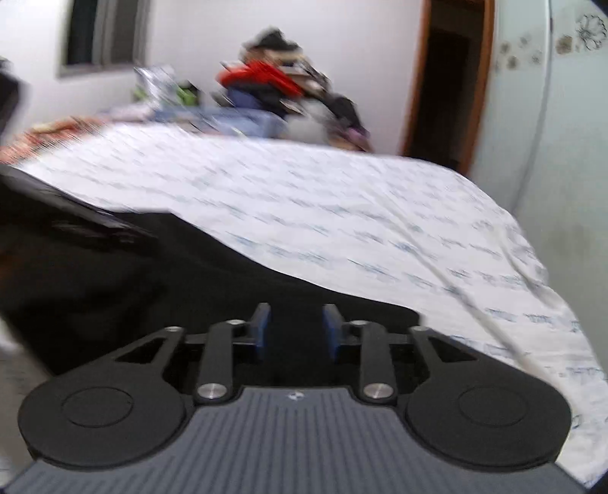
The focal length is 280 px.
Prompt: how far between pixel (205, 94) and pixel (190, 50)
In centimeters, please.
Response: The distance is about 61.3 cm.

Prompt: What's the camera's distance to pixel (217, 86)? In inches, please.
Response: 108.9 in from the camera.

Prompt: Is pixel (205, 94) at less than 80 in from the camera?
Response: no

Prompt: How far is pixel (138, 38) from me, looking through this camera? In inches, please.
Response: Close to 83.6 in.

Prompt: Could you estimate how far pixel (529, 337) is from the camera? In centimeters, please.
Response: About 19.2 cm from the camera.

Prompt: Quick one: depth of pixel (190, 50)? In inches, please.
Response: About 101.7 in from the camera.

